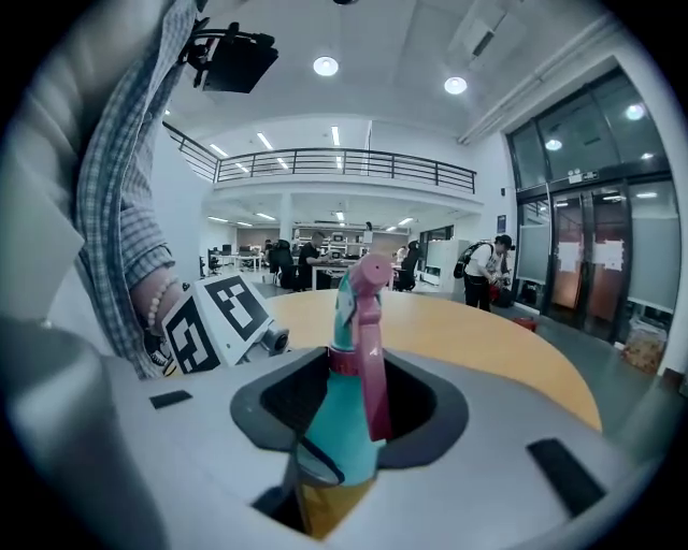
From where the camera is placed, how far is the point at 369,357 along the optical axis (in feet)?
0.267

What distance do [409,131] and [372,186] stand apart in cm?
195.5

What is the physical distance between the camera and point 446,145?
130.36 inches

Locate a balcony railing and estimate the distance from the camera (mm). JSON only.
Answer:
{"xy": [345, 163], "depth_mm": 3678}

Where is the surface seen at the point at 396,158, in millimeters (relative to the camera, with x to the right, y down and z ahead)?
(1226, -2839, 3520)

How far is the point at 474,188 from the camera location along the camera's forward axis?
3.468m

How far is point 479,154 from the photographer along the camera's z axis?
3058 mm

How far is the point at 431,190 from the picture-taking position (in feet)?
11.303

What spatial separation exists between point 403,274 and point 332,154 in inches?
138.93

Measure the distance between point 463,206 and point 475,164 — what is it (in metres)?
1.402

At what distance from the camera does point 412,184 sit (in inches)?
136.40

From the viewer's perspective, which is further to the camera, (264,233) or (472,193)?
(264,233)

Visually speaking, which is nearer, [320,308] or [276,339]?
[276,339]

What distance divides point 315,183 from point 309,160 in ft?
2.708

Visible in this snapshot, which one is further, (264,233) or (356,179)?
(264,233)

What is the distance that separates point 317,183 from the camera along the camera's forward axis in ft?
11.860

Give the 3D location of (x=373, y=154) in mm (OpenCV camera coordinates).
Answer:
(660, -2960, 3562)

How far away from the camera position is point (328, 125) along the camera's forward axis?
3262 millimetres
